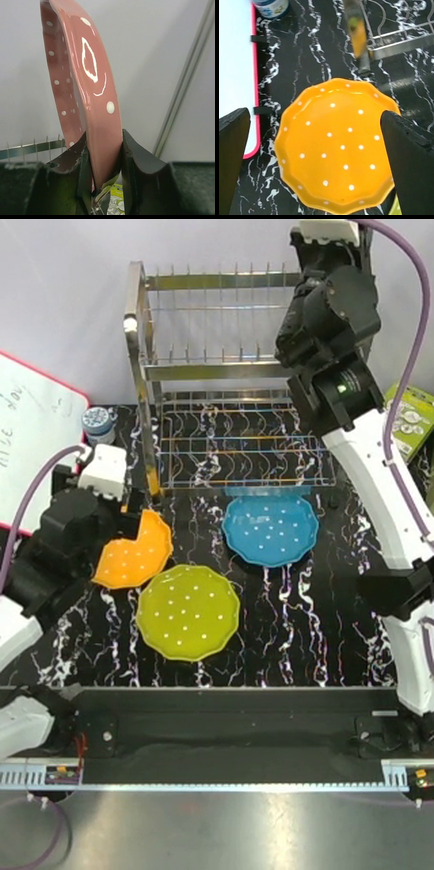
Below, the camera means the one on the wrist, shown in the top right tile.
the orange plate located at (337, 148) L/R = right
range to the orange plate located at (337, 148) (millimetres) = 378
